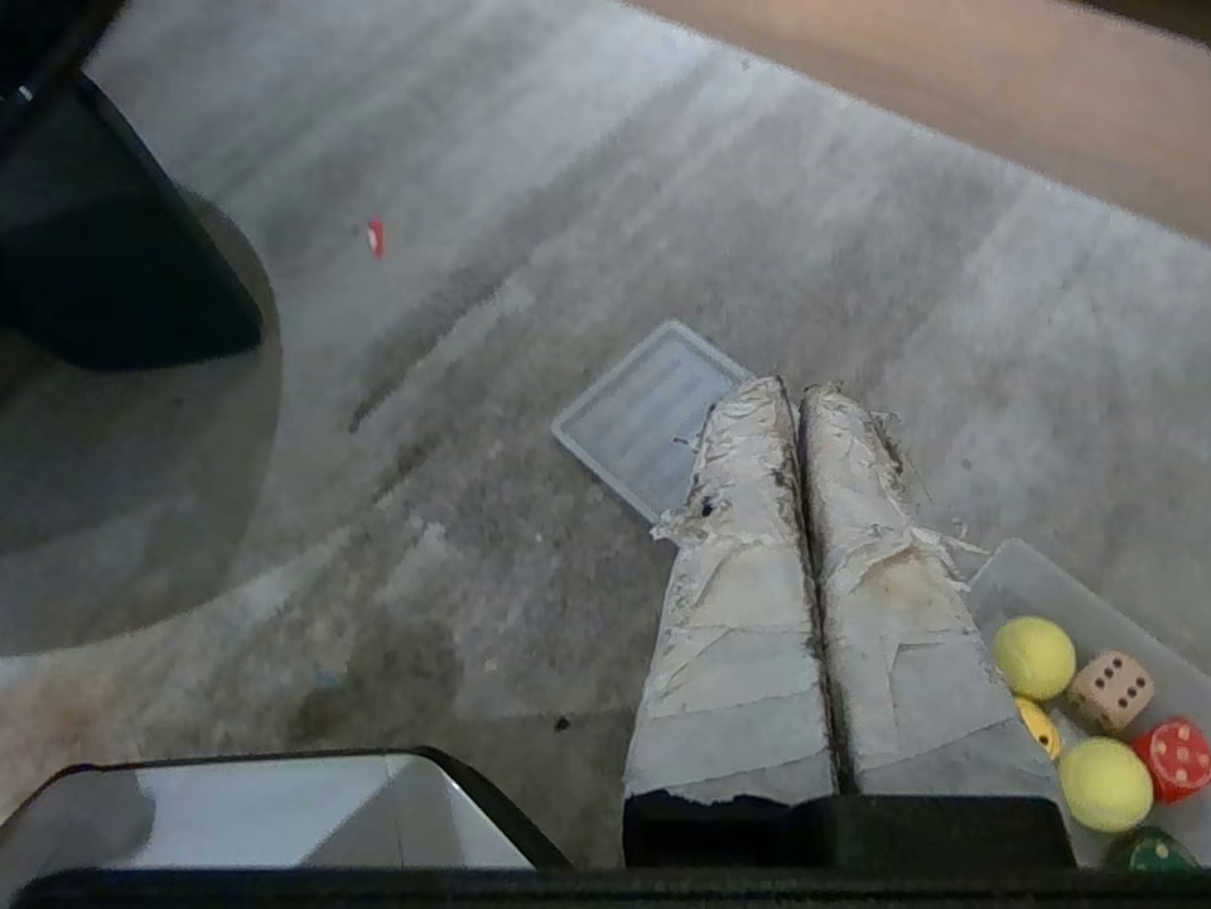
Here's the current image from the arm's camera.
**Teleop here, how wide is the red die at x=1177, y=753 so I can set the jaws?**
4.9cm

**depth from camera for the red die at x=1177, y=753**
58.7cm

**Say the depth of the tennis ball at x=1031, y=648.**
62.7cm

